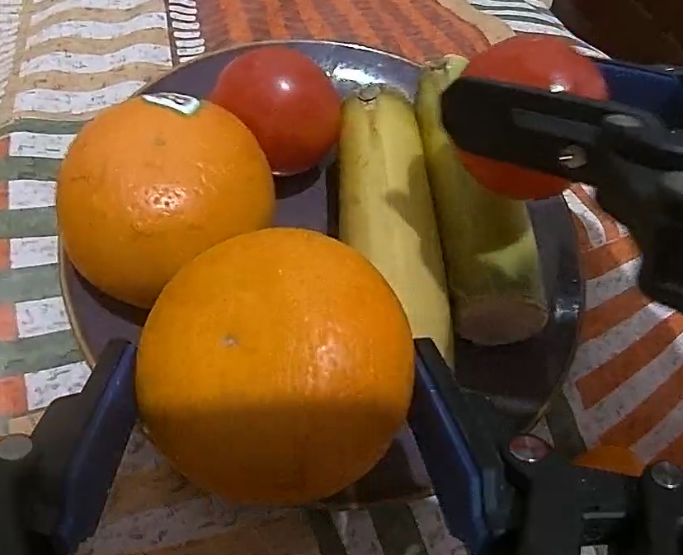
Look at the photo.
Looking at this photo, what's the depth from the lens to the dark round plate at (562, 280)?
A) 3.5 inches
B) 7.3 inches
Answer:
B) 7.3 inches
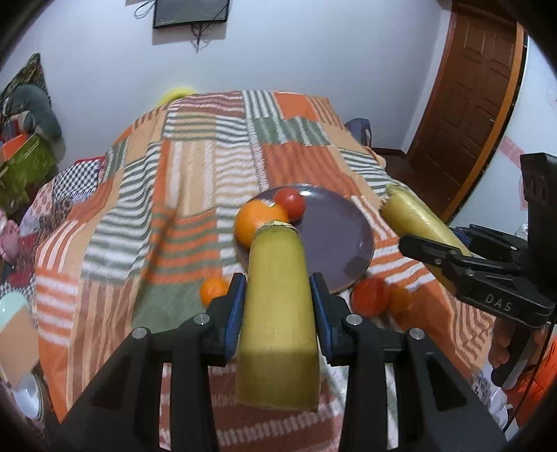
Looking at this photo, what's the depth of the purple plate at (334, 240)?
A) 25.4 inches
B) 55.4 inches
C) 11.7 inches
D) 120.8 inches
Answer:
C) 11.7 inches
